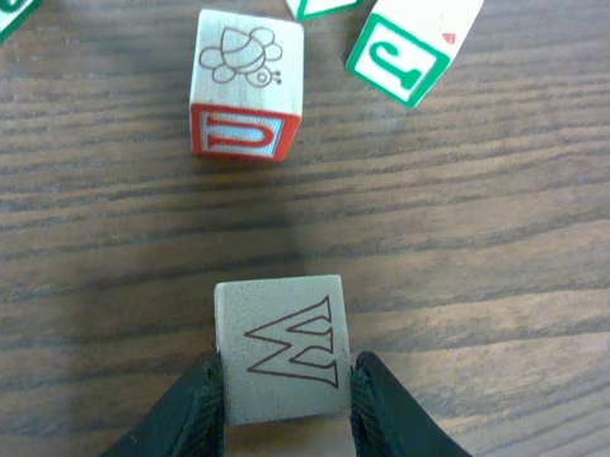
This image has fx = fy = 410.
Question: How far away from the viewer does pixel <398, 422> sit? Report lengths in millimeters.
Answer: 63

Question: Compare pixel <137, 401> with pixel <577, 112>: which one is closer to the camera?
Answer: pixel <137, 401>

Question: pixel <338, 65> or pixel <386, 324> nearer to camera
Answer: pixel <386, 324>

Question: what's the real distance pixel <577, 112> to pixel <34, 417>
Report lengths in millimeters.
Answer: 220

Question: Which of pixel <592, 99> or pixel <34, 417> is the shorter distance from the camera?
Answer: pixel <34, 417>

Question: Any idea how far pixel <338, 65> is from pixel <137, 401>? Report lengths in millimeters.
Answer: 130

